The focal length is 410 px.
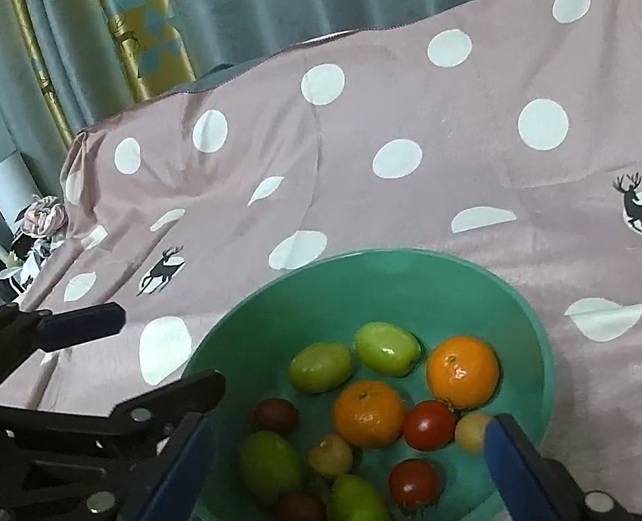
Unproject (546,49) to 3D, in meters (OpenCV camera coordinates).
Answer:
(0.287, -0.294, 0.425)

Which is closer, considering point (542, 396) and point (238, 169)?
point (542, 396)

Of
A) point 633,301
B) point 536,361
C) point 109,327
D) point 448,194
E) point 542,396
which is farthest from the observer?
point 448,194

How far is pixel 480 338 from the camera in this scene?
23.6 cm

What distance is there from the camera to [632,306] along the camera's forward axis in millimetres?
233

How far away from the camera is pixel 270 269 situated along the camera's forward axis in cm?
43.8

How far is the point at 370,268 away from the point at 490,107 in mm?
347

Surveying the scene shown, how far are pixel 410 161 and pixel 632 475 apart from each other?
17.59 inches

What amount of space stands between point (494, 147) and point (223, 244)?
37.2 cm

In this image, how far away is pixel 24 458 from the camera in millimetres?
84

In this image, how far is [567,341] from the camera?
0.24 meters

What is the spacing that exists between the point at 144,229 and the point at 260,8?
657 mm

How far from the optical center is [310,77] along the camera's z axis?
0.59m

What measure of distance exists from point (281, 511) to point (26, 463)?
0.15 m

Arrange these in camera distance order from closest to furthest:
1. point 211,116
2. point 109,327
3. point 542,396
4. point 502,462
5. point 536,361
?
point 502,462, point 542,396, point 536,361, point 109,327, point 211,116

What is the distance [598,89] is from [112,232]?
2.558ft

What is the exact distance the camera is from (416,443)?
21.0cm

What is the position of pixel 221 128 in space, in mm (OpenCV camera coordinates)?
(-167, -222, 637)

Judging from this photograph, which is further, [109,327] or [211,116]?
[211,116]

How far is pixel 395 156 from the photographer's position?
0.53 meters

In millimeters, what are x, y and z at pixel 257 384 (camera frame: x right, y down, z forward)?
(-46, 86, 273)

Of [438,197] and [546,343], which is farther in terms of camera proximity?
[438,197]

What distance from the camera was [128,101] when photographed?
108.4 cm
